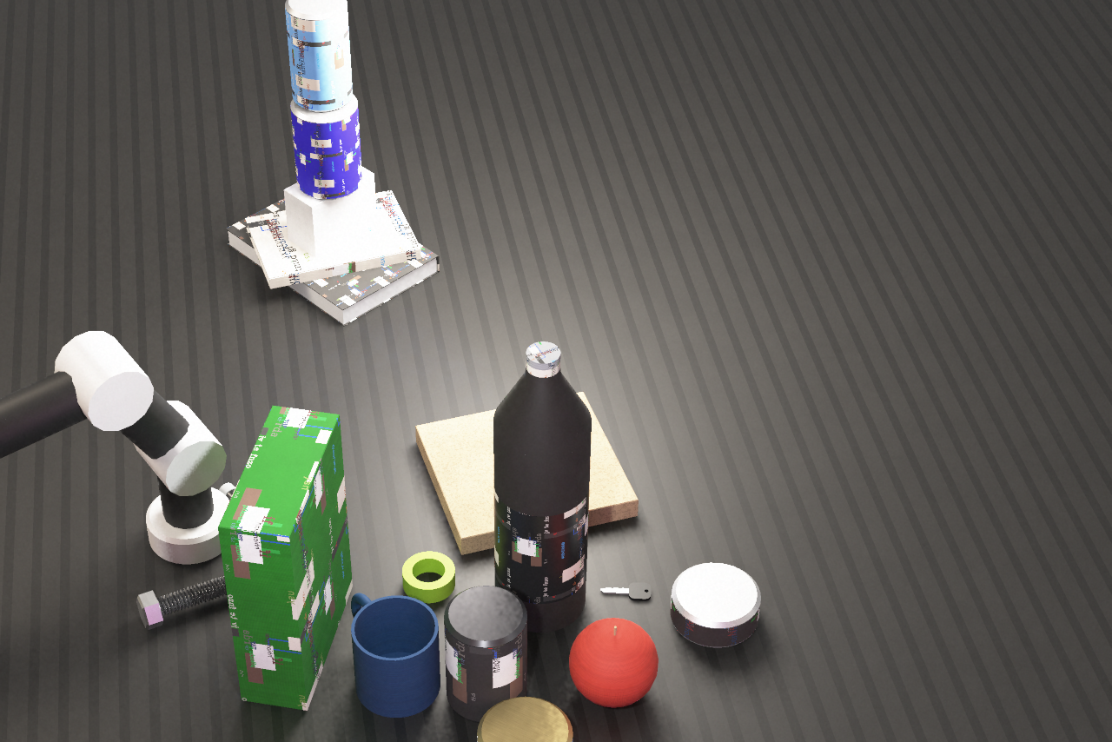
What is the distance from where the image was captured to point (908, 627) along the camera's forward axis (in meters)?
1.889

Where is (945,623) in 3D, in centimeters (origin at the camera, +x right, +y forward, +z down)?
(37.4, 189.4, 24.3)

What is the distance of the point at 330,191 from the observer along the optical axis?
2205mm

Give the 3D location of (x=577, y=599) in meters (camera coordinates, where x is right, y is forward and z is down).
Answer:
(0.020, 1.873, 0.217)

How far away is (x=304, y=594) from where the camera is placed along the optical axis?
1732 mm

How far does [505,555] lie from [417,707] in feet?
0.527

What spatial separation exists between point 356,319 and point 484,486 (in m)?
0.333

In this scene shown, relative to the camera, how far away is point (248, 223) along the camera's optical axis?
2303 mm

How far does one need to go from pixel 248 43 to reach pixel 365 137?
28.7cm

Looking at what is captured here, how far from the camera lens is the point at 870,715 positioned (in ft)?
5.925

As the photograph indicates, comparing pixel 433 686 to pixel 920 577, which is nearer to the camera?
pixel 433 686

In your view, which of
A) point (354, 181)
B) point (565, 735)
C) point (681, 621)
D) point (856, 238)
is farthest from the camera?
point (856, 238)

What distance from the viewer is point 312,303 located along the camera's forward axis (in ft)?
7.389

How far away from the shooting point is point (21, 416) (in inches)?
69.39

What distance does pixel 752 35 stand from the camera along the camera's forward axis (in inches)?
107.03

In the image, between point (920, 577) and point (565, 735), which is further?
point (920, 577)

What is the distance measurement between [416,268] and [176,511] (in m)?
0.484

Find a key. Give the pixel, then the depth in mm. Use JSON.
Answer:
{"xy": [632, 591], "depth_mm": 1915}

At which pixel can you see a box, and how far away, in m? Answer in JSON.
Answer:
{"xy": [329, 217], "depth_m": 2.239}
